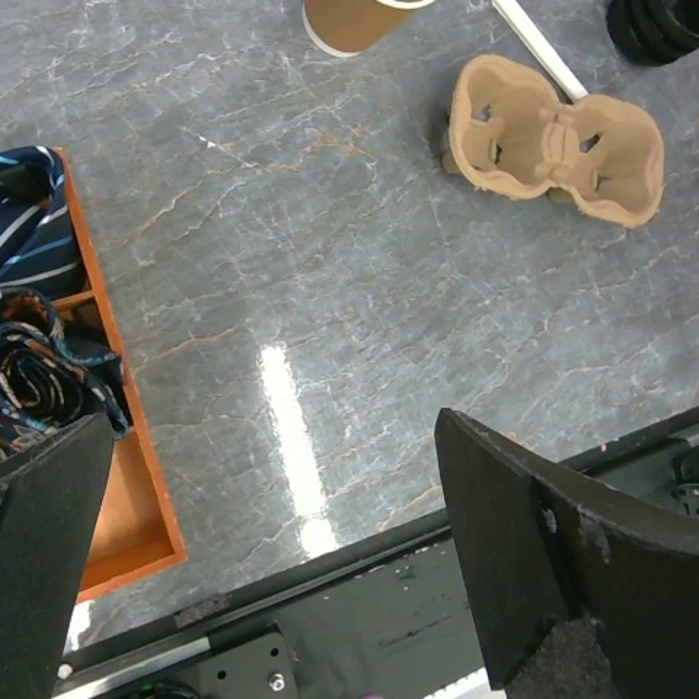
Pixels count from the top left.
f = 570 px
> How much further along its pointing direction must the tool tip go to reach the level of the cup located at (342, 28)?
around 35.1 cm
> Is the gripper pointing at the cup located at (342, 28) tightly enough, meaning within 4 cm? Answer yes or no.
no
